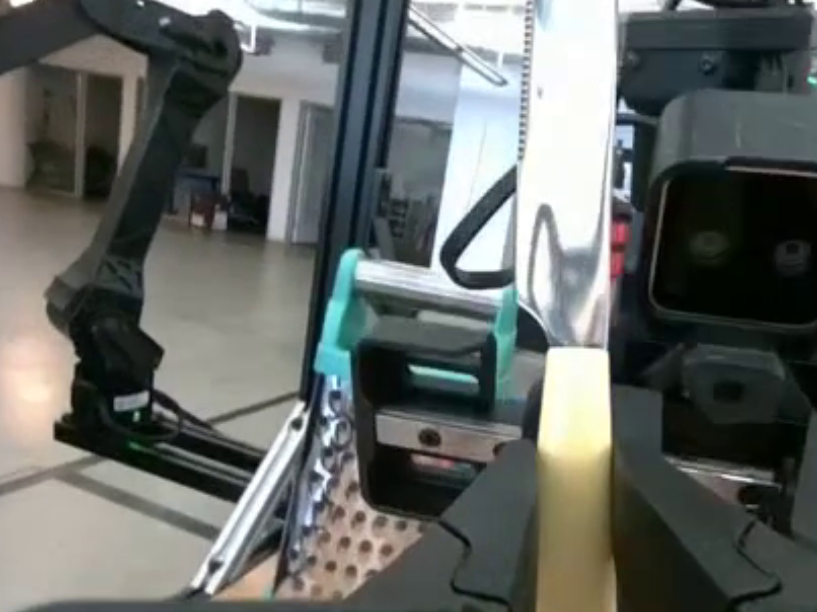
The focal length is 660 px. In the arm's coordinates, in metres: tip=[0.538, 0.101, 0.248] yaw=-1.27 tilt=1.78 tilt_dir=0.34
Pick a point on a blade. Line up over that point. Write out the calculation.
Blade: pixel (562, 189)
Going straight down, the gripper lands at: (571, 466)
Offset right in the image ≈ -0.011 m
Offset up in the image ≈ -0.005 m (as if seen from straight overhead; perspective puts the point's pixel above the landing spot)
Image right, in the arm's axes = (cos(yaw), sin(yaw)) = (cos(-1.27), sin(-1.27)) = (0.296, -0.955)
Image up, in the arm's axes = (-sin(yaw), cos(yaw)) = (0.955, 0.296)
Move = offset right × image right + offset up × image up = -0.011 × (0.296, -0.955) + (-0.005) × (0.955, 0.296) = (-0.008, 0.009) m
New position = tip + move = (0.538, 0.101) + (-0.008, 0.009) = (0.530, 0.110) m
Distance to move = √((-0.008)² + 0.009²) = 0.012 m
Already lined up (within 0.02 m)? 0.012 < 0.02, so yes
